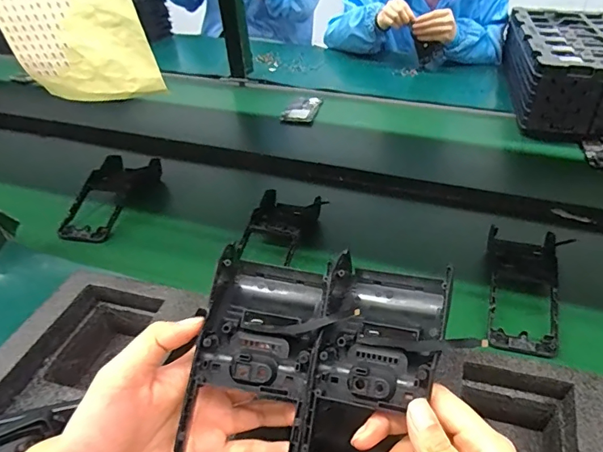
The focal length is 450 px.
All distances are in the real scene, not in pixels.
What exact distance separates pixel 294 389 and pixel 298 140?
27.76 inches

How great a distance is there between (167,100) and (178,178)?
1.226ft

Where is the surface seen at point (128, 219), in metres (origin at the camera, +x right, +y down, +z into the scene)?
(-0.244, -0.008, 0.675)

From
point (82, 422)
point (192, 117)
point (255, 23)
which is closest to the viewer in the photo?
point (82, 422)

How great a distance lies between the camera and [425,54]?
1.13 meters

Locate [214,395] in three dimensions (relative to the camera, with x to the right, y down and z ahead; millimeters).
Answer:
(-56, 110, 293)

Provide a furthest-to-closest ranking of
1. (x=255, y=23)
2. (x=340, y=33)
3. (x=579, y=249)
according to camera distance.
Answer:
(x=255, y=23) > (x=340, y=33) > (x=579, y=249)

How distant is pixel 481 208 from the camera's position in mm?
651

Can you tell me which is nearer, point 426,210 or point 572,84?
point 426,210

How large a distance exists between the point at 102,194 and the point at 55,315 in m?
0.34

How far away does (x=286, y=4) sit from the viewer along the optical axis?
56.71 inches

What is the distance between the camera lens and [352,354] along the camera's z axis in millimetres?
274

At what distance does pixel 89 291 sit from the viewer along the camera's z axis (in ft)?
1.47

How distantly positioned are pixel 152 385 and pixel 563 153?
2.603ft

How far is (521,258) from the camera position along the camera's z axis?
518 mm

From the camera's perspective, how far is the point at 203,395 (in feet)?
0.95

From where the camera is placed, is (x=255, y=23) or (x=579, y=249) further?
(x=255, y=23)

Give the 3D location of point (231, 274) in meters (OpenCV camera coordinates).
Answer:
(-0.050, 0.035, 0.333)

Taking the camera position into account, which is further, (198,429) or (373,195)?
(373,195)

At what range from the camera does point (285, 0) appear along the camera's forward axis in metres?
1.43

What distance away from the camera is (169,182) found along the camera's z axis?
0.78 meters

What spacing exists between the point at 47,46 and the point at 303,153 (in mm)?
559

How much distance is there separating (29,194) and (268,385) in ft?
2.15
